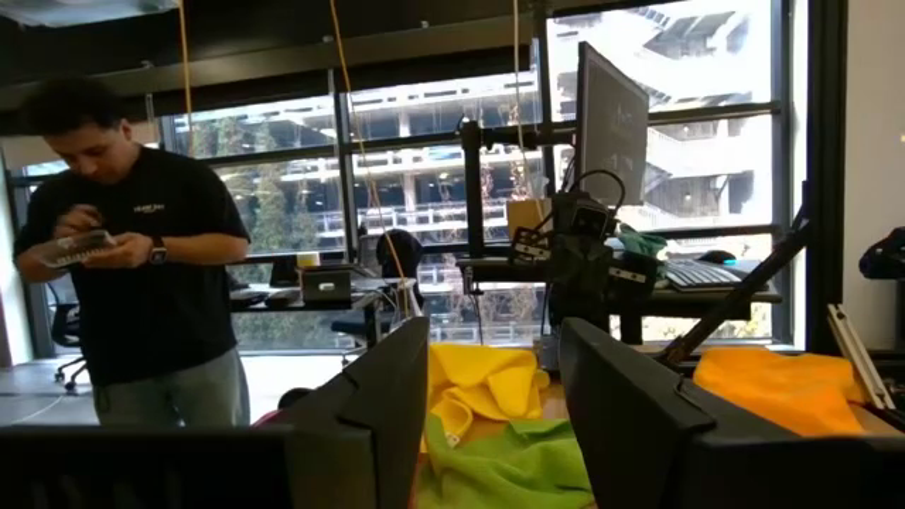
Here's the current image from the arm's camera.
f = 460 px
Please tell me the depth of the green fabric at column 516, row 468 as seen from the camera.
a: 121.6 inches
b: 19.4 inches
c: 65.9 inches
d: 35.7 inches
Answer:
b
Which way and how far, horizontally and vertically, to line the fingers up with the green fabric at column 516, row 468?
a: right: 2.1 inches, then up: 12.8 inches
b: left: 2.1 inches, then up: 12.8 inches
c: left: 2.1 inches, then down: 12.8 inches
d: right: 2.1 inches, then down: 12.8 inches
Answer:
d
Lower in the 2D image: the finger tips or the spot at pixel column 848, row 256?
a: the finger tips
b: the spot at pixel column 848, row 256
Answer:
a
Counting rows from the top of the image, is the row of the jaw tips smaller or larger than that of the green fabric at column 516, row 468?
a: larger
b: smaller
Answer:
b
